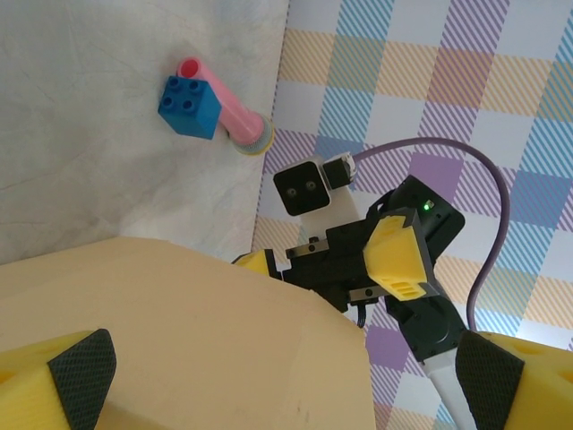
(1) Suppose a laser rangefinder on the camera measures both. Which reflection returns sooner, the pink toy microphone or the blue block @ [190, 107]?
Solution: the blue block
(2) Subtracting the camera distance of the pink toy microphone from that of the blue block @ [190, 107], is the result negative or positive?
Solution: negative
